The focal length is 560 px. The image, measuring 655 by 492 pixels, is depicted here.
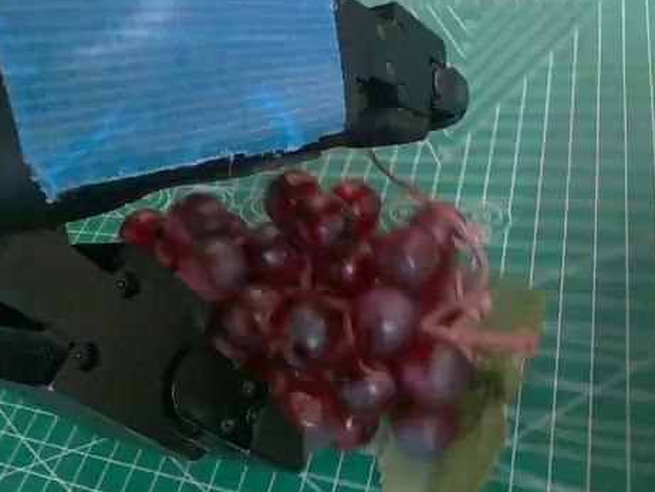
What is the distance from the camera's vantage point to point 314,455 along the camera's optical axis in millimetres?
167

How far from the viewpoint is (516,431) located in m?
0.156

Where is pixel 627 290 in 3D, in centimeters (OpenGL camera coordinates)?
(9.6, -1.4, -17.3)

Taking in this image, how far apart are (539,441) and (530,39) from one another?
0.195m

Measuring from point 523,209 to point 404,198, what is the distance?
4.6 cm

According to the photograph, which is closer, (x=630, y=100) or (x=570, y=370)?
(x=570, y=370)

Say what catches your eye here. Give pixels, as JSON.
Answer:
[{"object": "grapes", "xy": [338, 309]}]

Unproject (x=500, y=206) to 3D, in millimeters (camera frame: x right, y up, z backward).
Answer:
(65, 15, -207)

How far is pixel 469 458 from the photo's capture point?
0.148 m

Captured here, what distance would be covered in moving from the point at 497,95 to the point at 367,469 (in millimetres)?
170

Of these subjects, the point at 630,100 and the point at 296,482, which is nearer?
the point at 296,482

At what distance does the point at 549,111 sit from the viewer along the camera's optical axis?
23.1cm

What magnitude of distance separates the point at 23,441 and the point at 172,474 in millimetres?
62

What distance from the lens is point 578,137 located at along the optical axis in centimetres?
21.8

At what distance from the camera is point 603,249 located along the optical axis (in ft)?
0.606

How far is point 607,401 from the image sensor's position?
0.506 ft

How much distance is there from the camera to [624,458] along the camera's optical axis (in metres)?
0.144
